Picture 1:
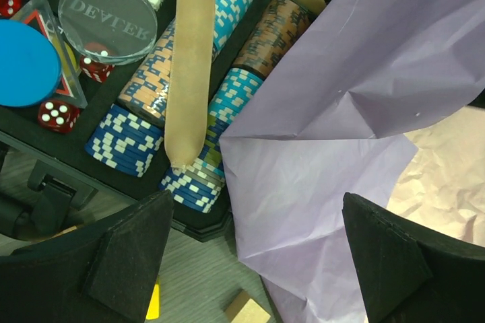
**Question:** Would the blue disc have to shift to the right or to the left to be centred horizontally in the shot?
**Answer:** right

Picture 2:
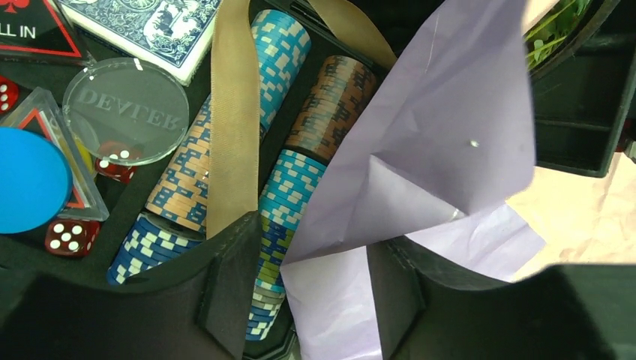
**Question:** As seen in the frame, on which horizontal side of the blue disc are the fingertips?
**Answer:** right

